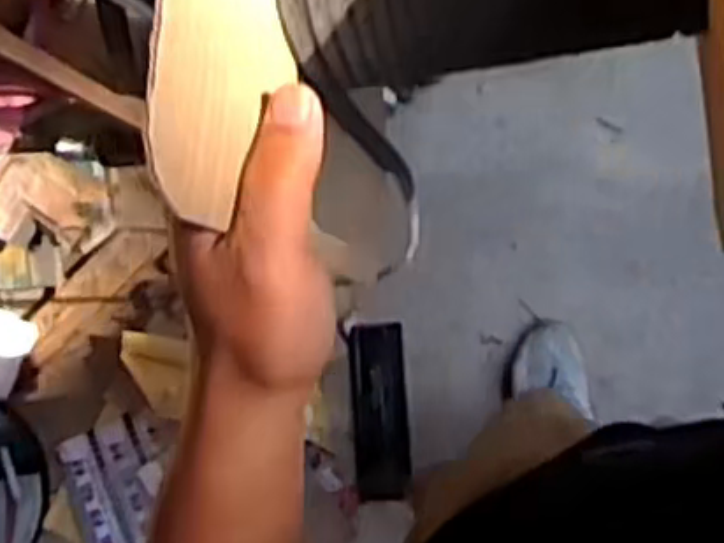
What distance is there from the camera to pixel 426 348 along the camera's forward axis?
168.4cm

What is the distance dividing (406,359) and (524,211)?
28.7cm

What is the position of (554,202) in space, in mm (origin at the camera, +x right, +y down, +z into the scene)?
(287, -102, 1638)

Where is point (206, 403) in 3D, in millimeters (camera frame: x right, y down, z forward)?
(-61, 52, 427)

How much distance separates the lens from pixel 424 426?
168.4cm

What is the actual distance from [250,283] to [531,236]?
1304mm

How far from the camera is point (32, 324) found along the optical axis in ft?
5.86

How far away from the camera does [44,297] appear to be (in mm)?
1770

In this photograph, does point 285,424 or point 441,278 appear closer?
point 285,424

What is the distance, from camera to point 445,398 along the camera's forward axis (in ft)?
5.52

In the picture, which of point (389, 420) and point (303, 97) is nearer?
point (303, 97)

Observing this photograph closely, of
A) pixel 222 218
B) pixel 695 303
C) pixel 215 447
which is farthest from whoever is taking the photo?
pixel 695 303

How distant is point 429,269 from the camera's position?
5.492 feet

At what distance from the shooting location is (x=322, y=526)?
1.67 meters

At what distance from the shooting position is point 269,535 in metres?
0.46

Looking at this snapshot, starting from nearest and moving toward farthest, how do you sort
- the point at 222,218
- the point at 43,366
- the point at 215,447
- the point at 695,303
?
1. the point at 222,218
2. the point at 215,447
3. the point at 695,303
4. the point at 43,366

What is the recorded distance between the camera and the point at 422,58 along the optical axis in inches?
17.01

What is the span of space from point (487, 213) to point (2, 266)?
2.531ft

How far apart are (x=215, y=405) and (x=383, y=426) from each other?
1278mm

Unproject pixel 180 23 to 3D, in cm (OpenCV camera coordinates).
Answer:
(-6.0, -8.2, 36.0)

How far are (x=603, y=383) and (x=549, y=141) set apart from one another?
372 millimetres

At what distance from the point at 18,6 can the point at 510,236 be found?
2.537ft

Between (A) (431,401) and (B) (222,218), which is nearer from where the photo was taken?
(B) (222,218)
